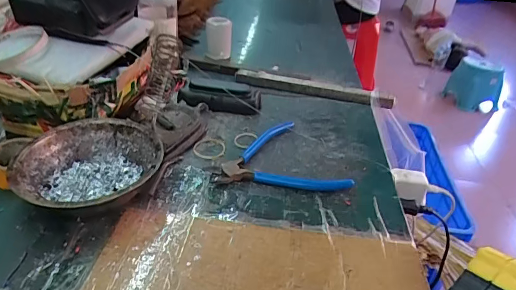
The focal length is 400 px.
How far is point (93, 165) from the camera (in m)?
0.347
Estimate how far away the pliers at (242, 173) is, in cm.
45.4
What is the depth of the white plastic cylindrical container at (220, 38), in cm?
68.2
